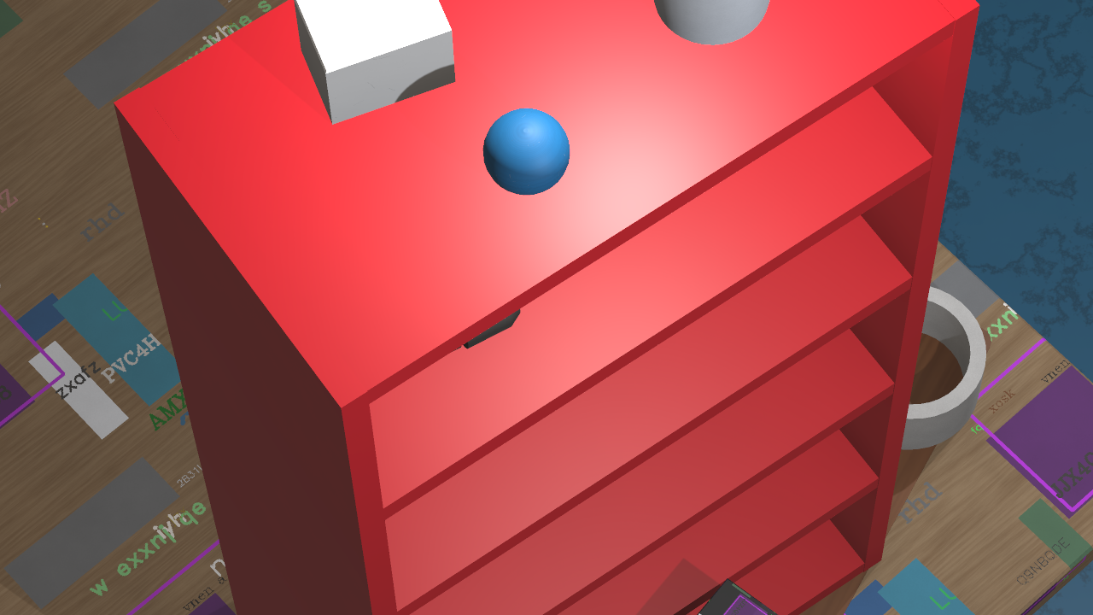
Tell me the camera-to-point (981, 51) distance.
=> 328 centimeters
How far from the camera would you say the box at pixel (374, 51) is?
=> 168 centimeters
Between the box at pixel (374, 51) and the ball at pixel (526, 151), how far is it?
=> 8 centimeters
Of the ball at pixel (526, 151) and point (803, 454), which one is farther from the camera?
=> point (803, 454)
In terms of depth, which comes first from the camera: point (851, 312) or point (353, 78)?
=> point (353, 78)
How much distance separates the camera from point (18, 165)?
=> 249 centimeters
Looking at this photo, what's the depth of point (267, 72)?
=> 173 centimeters
